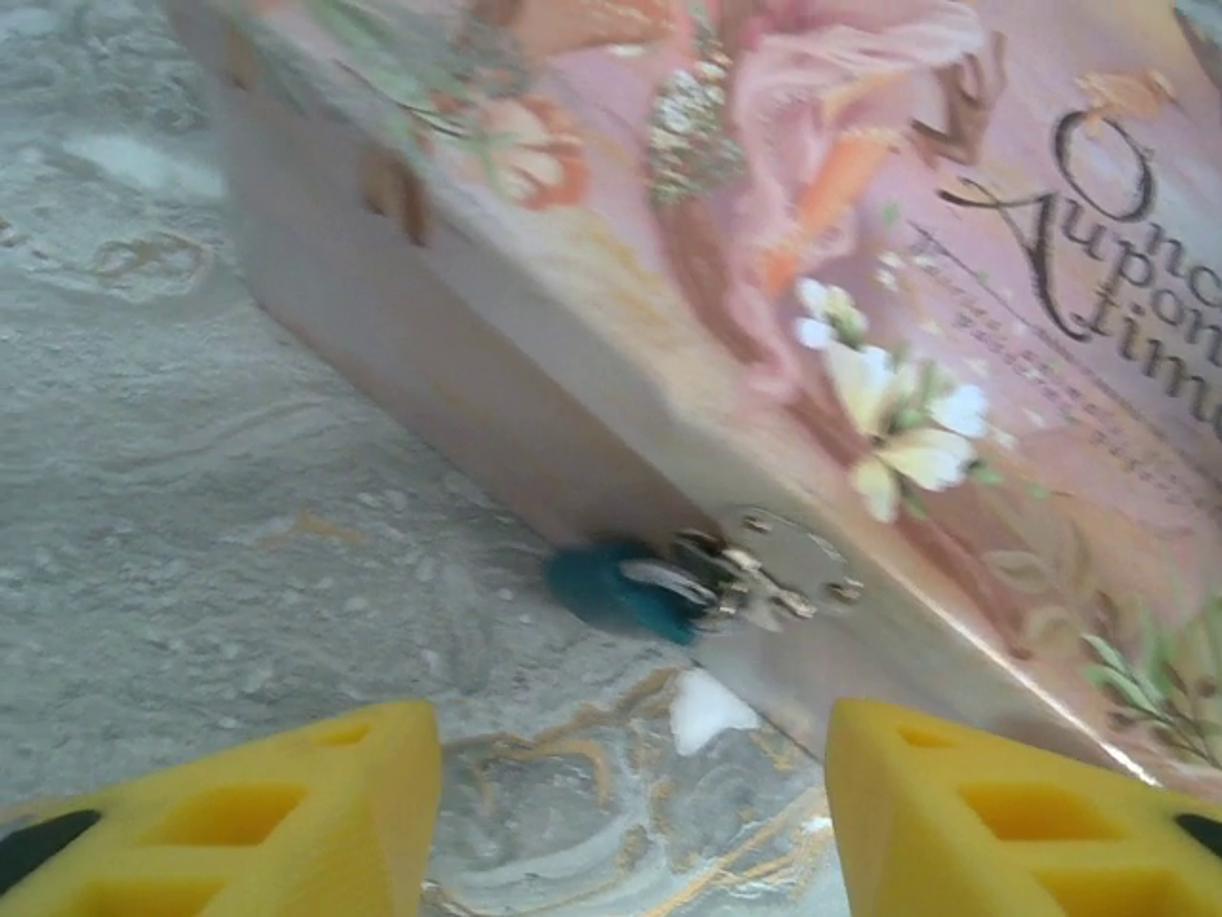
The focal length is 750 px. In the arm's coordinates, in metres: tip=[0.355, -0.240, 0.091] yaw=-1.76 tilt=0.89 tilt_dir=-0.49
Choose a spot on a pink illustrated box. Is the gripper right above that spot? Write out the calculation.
Pink illustrated box: pixel (837, 287)
Where the gripper would land: (512, 750)
Error right in the picture ≈ 0.029 m
Error up in the picture ≈ 0.064 m
Picture right, in the arm's axes = (cos(yaw), sin(yaw)) = (cos(-1.76), sin(-1.76)) = (-0.188, -0.982)
Picture up, in the arm's axes = (-sin(yaw), cos(yaw)) = (0.982, -0.188)
Move = error right * picture right + error up * picture up = 0.029 * (-0.188, -0.982) + 0.064 * (0.982, -0.188) = (0.057, -0.041) m
Goal = tip + move = (0.355, -0.240) + (0.057, -0.041) = (0.412, -0.281) m
Length of the move = sqrt(0.057^2 + (-0.041)^2) = 0.070 m
Lined up (within 0.02 m)? 0.070 >= 0.02, so no
